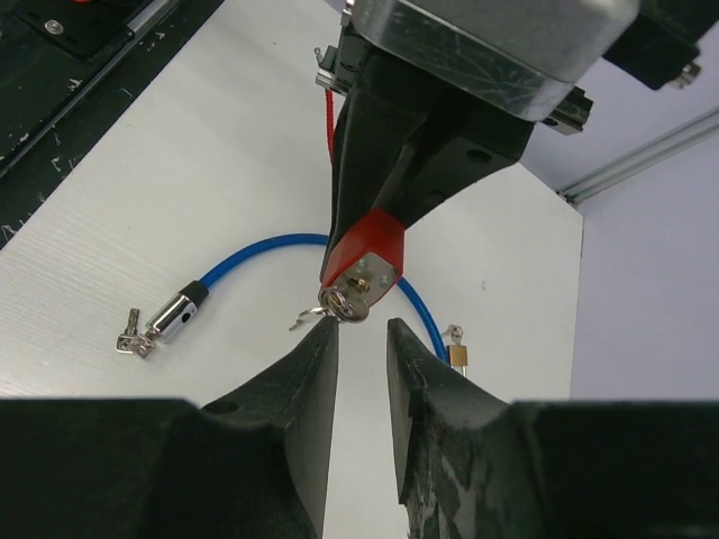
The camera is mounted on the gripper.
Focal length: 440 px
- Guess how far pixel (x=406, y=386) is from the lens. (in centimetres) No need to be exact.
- 9 cm
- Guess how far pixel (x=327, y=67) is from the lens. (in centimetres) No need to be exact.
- 20 cm
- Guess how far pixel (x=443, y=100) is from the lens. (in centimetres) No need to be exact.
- 15 cm
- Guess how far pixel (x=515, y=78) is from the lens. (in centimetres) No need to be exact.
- 8 cm
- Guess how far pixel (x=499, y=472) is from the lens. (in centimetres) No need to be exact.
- 4 cm
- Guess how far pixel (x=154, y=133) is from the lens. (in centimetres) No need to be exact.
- 46 cm
